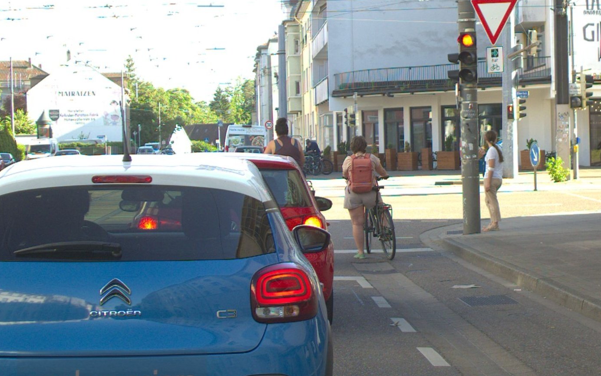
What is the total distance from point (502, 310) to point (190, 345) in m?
8.53

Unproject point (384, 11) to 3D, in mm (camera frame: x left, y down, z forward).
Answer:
(-4161, -8698, 73693)

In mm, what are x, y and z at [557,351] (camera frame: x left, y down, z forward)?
(-1908, 1205, 11010)

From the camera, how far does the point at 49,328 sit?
221 inches

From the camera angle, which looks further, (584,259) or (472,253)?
(472,253)

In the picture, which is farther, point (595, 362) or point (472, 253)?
point (472, 253)

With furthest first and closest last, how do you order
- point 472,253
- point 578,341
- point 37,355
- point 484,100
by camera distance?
point 484,100 > point 472,253 > point 578,341 > point 37,355

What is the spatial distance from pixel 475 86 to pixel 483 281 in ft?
162

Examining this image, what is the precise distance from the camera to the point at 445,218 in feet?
93.9

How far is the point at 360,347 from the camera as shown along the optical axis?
37.6ft

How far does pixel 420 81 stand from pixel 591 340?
62.9 metres

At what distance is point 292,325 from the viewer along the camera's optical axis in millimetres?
5778

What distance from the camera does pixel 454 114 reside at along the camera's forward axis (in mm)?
70276

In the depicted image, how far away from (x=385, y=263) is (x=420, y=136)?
52.6 m

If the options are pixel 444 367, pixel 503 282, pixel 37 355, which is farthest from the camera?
pixel 503 282

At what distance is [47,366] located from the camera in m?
5.57

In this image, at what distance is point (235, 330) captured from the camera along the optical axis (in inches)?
223

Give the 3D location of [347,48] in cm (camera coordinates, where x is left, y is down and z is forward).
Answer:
(-233, -689, 7395)

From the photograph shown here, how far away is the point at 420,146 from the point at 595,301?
54.9 meters

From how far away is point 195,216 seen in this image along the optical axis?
5762mm

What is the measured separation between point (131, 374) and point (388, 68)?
6869 centimetres

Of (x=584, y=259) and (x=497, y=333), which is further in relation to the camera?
(x=584, y=259)

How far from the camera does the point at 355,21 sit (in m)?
73.9
